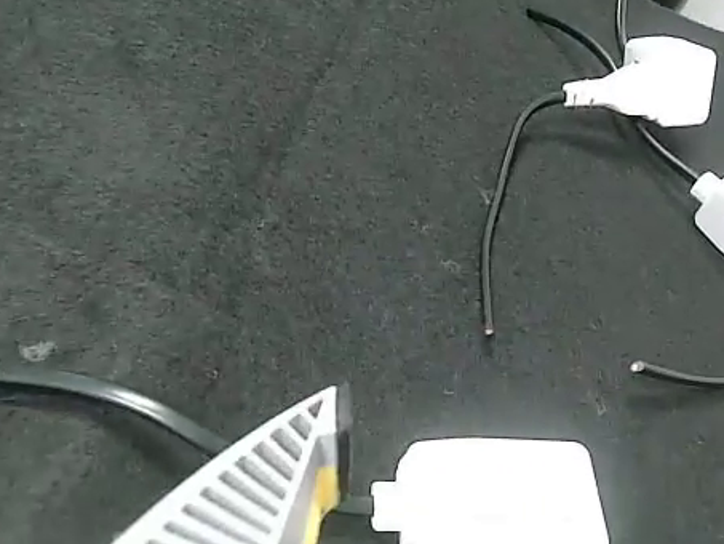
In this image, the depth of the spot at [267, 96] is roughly 261 millimetres.
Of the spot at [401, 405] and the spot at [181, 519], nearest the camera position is the spot at [181, 519].
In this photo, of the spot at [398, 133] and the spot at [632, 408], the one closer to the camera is the spot at [632, 408].
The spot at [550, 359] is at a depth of 231 millimetres.
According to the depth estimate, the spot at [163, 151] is 235 millimetres from the camera.
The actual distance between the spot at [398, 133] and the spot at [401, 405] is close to 109 millimetres.
